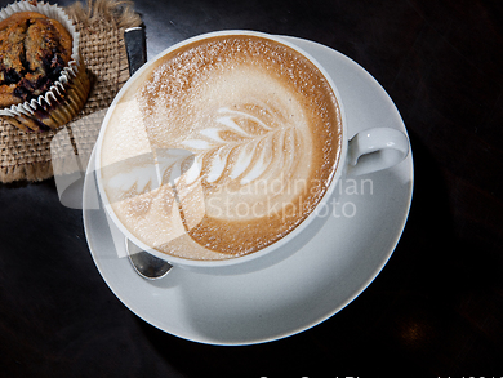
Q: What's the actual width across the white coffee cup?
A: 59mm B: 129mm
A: B
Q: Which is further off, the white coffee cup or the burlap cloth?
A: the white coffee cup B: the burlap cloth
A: B
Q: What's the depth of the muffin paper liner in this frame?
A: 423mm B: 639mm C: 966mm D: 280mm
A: D
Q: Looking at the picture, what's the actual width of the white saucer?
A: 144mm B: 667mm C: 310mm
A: A
